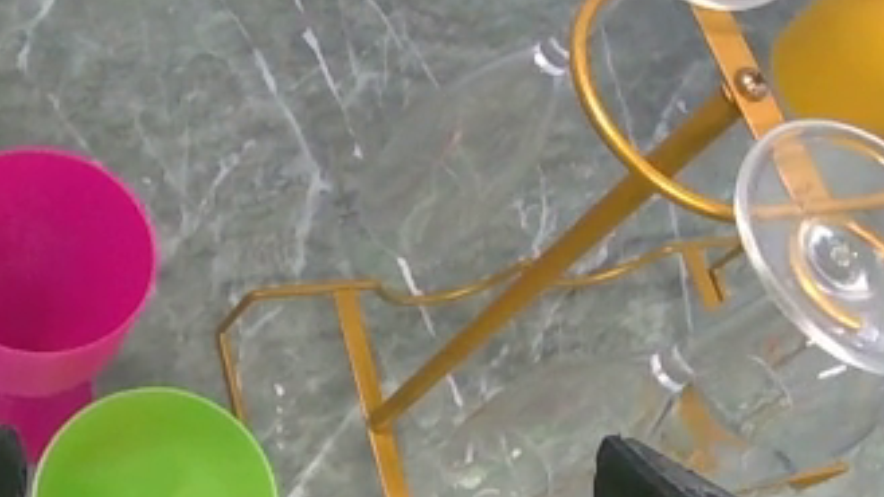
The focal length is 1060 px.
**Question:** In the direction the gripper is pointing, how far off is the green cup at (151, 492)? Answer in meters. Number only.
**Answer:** 0.143

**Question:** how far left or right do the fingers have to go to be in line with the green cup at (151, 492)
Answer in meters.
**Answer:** left: 0.070

